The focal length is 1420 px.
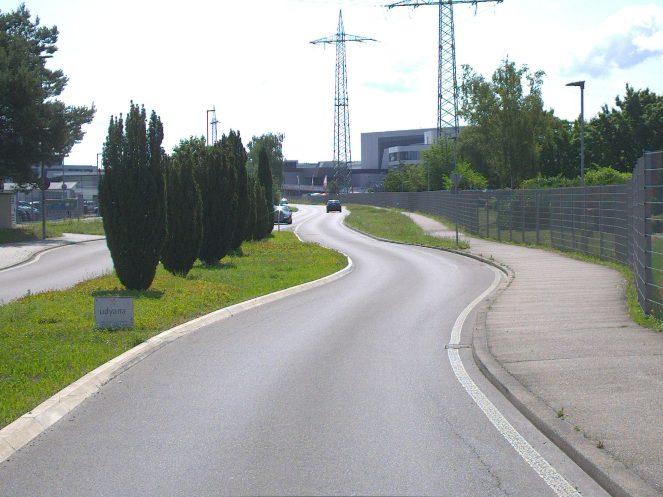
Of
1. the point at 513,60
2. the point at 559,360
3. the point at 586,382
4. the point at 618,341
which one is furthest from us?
the point at 513,60

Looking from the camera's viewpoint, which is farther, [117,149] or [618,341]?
[117,149]

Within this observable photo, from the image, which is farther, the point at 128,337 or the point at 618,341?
the point at 128,337

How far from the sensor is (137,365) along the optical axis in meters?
14.3

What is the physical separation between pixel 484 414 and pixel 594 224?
30.9 metres

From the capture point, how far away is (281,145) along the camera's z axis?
66821mm

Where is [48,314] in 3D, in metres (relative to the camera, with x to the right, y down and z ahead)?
(-3.87, 0.90, 19.44)

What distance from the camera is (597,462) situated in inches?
329

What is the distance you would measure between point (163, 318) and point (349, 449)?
9.97 meters

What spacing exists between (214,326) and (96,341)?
3092 millimetres

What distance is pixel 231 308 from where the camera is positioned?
21.5 metres

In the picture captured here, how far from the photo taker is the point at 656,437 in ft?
29.3

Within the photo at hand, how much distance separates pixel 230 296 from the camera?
935 inches

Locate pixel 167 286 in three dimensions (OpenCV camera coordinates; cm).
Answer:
(-282, 65, 2436)

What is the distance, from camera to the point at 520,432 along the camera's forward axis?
997 cm

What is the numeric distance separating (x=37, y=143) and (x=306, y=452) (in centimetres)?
5388

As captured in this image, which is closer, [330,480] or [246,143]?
[330,480]

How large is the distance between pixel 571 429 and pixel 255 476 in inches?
92.3

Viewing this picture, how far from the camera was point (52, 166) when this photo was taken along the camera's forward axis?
2444 inches

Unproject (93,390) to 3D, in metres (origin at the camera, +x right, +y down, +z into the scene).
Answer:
(-2.02, 1.20, 12.07)

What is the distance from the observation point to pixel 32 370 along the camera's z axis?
1350cm

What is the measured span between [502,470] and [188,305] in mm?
12827

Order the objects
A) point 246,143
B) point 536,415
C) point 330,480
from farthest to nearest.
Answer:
point 246,143 > point 536,415 > point 330,480
